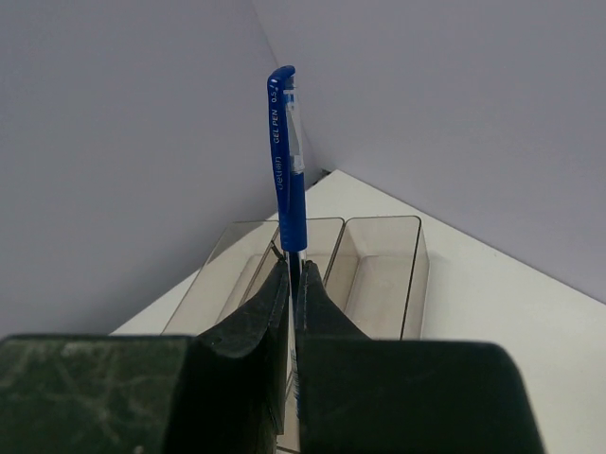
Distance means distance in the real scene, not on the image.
As the crow flies, point 233,326 to point 371,79 is 33.8 centimetres.
Compared with point 539,296, point 371,79 is farther from the lens by 4.9 centimetres.
Of point 525,344 and point 362,80, the camera is closer to point 525,344.
